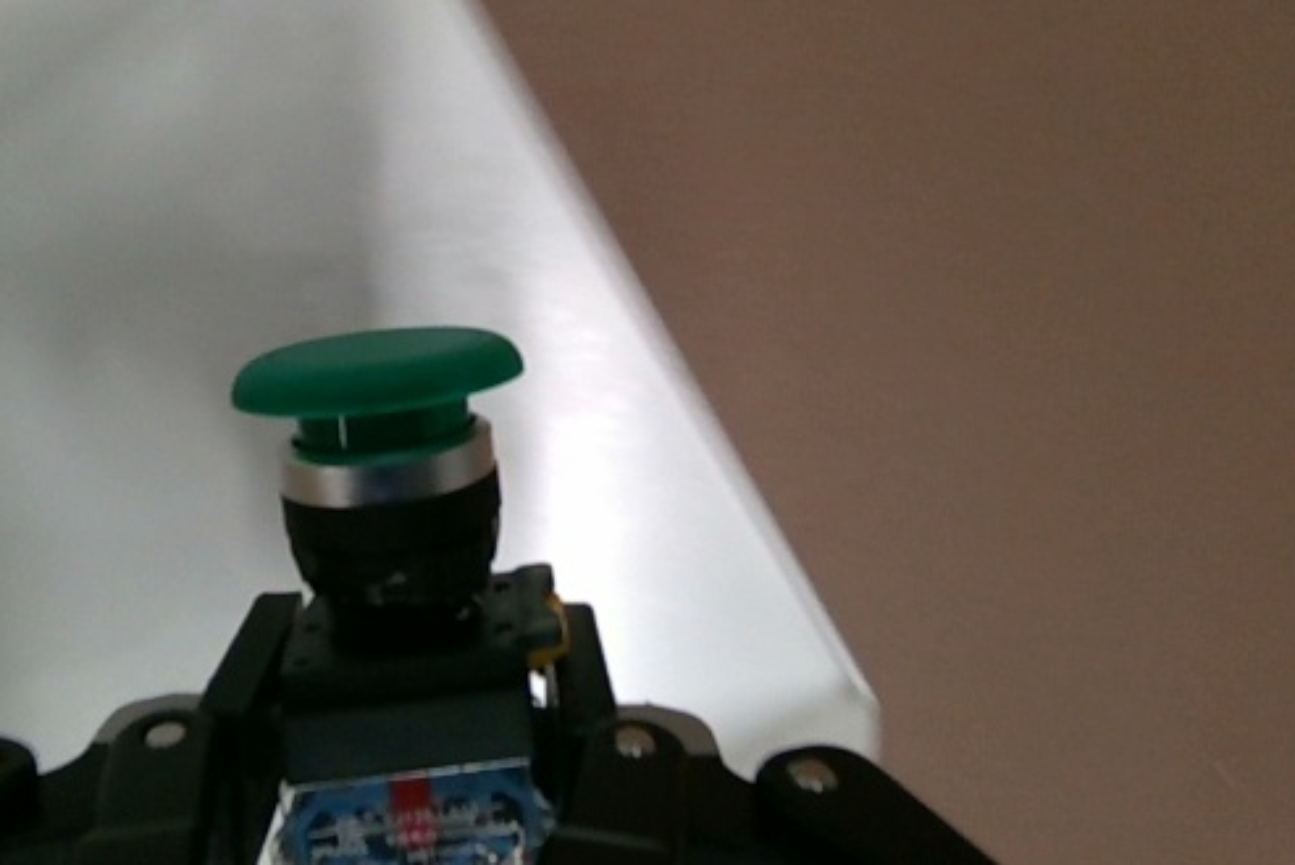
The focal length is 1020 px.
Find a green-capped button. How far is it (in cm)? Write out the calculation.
Position in the image: (371, 393)
Opposite edges: (241, 408), (507, 380)
Apparent size = sqrt((507 - 241)**2 + (408 - 380)**2) = 267 px
True size ~ 3.6 cm
Depth = focal length * true size / apparent size = 1020 * 3.6 / 267 = 13.8 cm
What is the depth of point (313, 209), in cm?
24.7
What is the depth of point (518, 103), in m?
0.26
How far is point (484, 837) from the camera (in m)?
0.13
